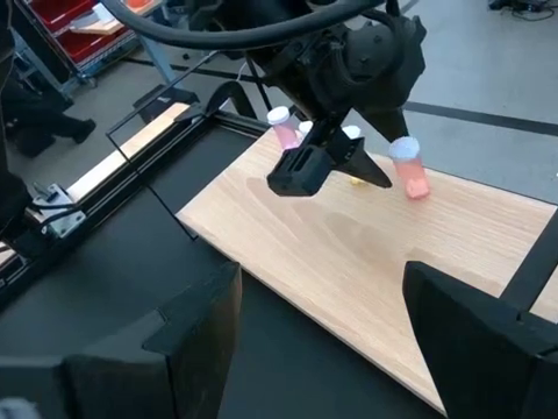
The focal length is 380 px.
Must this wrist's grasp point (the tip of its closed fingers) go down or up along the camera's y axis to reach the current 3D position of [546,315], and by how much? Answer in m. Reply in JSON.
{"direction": "down", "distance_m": 0.056}

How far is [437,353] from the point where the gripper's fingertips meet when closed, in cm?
3.6

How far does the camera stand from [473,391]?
72 millimetres

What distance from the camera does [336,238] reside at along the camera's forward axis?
375mm

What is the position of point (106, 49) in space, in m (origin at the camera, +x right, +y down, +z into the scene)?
(-1.756, -1.627, 3.833)

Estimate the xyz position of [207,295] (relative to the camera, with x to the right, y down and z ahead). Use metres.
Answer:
(-0.015, 0.018, 0.081)

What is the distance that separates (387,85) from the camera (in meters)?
0.259

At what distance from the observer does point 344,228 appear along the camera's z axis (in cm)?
37.9

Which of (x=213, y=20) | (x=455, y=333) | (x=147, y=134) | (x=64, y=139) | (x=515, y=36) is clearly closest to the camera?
(x=455, y=333)

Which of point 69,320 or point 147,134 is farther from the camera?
point 147,134

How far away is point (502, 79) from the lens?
5.916 feet

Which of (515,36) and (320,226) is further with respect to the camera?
(515,36)

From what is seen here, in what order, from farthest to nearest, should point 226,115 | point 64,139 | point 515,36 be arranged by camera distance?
point 64,139, point 515,36, point 226,115

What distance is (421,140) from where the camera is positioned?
5.638 ft

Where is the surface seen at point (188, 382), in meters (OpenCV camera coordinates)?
(-0.016, 0.030, 0.065)

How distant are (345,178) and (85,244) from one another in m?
0.433

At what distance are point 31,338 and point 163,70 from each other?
245.8cm

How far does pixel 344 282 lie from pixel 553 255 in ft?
0.653

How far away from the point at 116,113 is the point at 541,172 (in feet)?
9.924

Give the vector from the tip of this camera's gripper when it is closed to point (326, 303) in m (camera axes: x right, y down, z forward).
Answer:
(0.029, 0.064, 0.223)

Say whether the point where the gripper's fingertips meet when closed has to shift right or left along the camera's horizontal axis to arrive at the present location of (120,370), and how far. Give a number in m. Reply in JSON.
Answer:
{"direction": "left", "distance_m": 0.031}

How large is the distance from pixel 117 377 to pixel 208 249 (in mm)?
457

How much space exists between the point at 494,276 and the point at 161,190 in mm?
503

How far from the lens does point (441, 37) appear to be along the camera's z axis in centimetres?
225.9

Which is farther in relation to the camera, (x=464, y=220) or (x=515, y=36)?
(x=515, y=36)

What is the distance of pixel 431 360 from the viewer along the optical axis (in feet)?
0.289

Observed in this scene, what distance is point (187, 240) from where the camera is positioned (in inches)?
20.50
